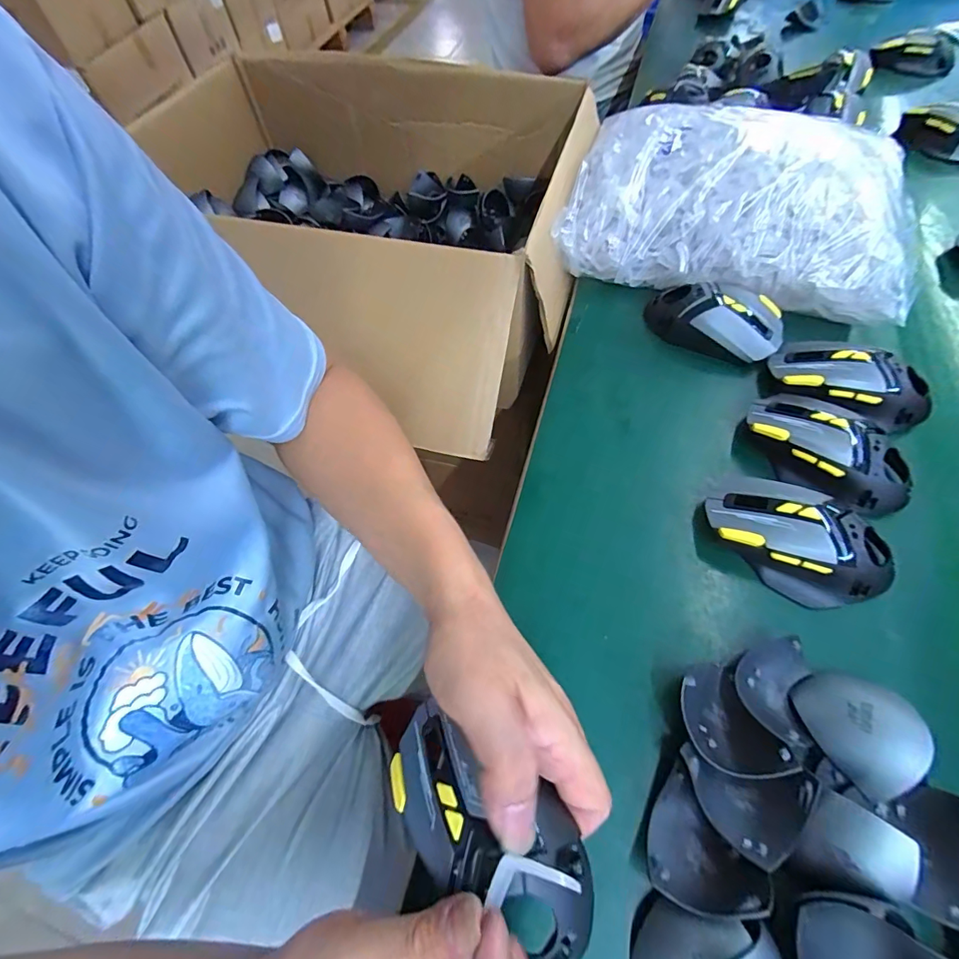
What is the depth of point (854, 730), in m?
0.236
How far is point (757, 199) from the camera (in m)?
0.401
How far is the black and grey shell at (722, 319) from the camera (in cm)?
41.3
